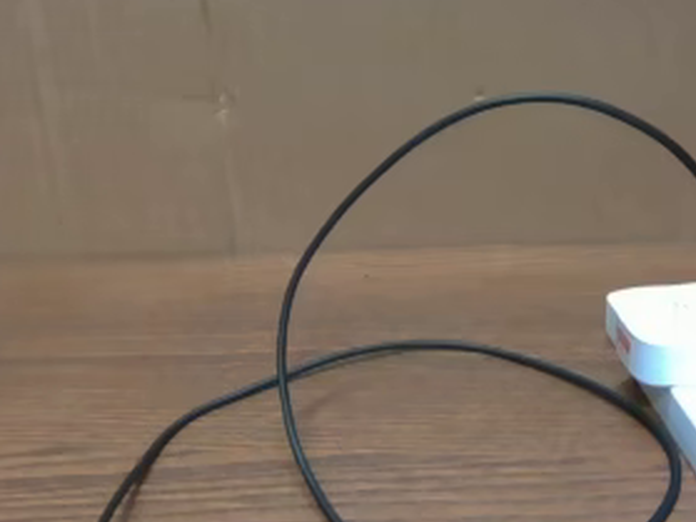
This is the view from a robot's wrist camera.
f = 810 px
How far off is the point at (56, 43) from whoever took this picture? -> Close to 60.3 cm.
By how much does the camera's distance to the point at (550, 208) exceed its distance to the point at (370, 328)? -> The point at (550, 208) is farther by 8.5 cm.
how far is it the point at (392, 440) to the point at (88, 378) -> approx 20.2 cm
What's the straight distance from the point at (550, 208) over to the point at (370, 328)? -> Roughly 18.0 cm.
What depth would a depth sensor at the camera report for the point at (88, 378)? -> 49.6 cm, roughly.
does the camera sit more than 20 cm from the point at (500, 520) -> yes
